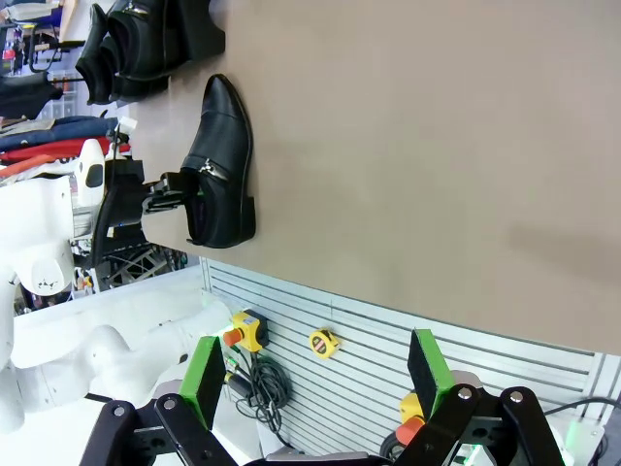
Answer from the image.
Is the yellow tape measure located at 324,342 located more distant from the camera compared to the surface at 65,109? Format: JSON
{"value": false}
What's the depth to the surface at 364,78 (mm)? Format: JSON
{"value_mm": 359}
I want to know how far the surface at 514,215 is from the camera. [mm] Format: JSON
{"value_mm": 282}
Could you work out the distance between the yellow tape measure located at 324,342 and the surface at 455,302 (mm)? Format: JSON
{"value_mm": 383}
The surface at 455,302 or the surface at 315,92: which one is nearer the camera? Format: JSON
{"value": "surface at 455,302"}
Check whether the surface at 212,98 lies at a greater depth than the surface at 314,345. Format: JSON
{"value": false}
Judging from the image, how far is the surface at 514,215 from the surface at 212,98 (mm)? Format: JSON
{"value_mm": 450}
